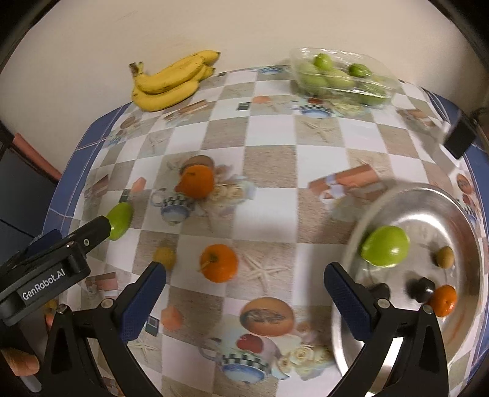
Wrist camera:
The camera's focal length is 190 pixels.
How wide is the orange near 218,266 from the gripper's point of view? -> To fit around the orange near 218,266, the fingers should spread 35 mm.
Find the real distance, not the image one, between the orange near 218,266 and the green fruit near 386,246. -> The direct distance between the orange near 218,266 and the green fruit near 386,246 works out to 148 mm.
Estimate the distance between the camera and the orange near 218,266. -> The range from the camera to the orange near 218,266 is 155 mm.
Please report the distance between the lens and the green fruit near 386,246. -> From where the picture was taken, the green fruit near 386,246 is about 126 mm away.
